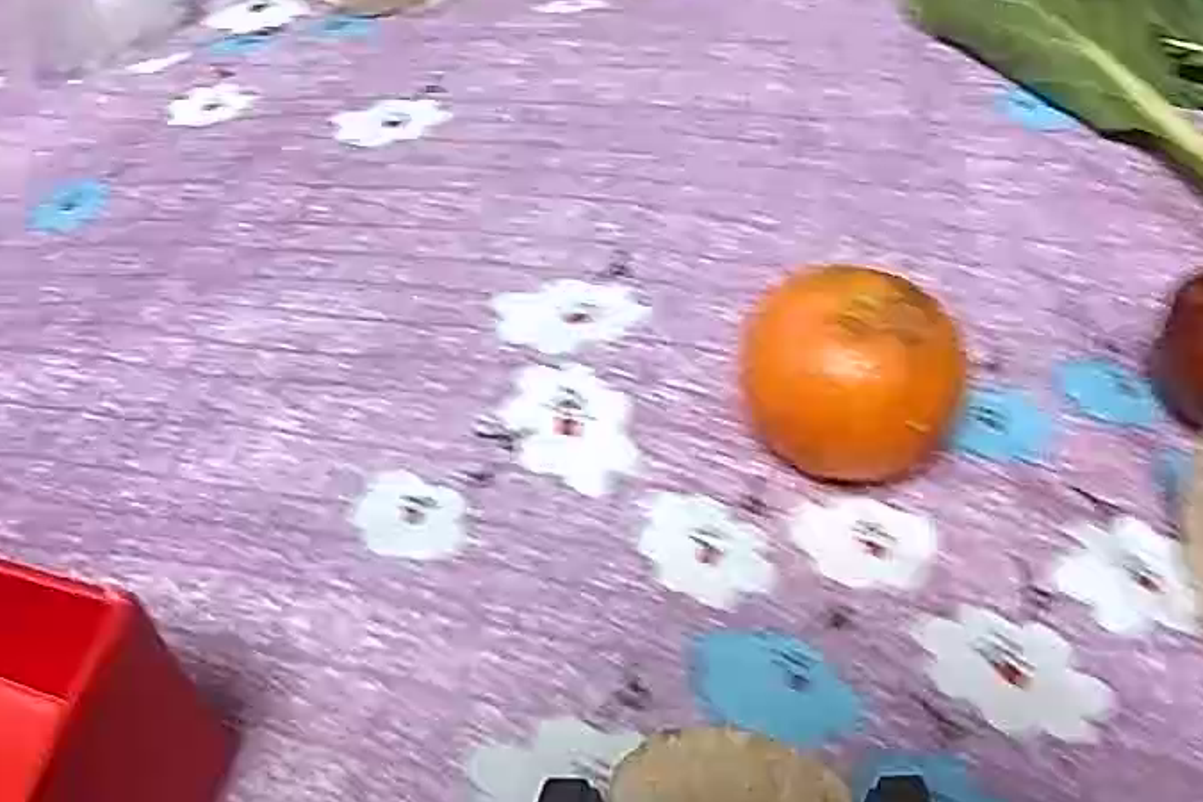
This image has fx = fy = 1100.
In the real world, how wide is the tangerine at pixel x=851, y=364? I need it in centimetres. 3.3 cm
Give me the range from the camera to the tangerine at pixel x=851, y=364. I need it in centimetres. 15.1 cm
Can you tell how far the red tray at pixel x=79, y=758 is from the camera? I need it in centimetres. 9.8 cm
